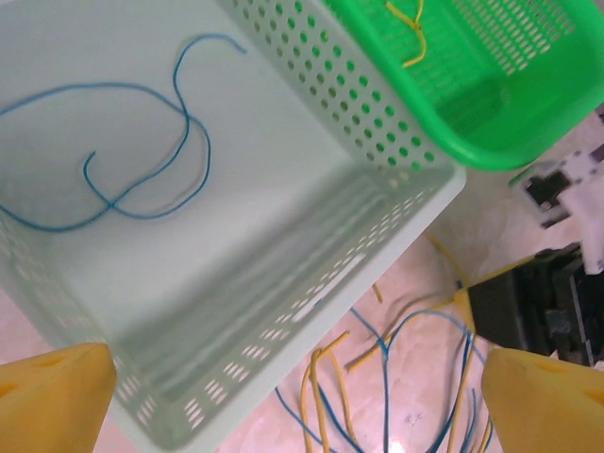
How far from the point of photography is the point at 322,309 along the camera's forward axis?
198 mm

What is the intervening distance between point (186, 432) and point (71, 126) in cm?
22.0

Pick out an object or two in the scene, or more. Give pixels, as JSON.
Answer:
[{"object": "blue cable", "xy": [173, 158]}]

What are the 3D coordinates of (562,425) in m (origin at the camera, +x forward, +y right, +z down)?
(0.068, 0.049, 0.036)

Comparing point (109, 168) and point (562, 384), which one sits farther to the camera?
point (109, 168)

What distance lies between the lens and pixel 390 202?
0.32 meters

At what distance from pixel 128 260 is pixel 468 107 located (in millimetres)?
362

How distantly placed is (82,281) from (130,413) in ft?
0.36

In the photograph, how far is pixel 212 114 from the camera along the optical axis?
29.9 centimetres

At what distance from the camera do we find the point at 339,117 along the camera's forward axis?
30.8 centimetres

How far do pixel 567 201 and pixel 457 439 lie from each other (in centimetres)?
19.6

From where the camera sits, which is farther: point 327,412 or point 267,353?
point 327,412

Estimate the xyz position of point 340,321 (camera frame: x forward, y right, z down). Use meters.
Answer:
(0.285, 0.034, 0.070)

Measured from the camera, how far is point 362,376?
27.8 centimetres

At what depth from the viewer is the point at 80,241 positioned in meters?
0.24

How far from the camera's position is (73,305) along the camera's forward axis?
215mm

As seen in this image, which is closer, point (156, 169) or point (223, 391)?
point (223, 391)

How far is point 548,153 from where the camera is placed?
0.42m
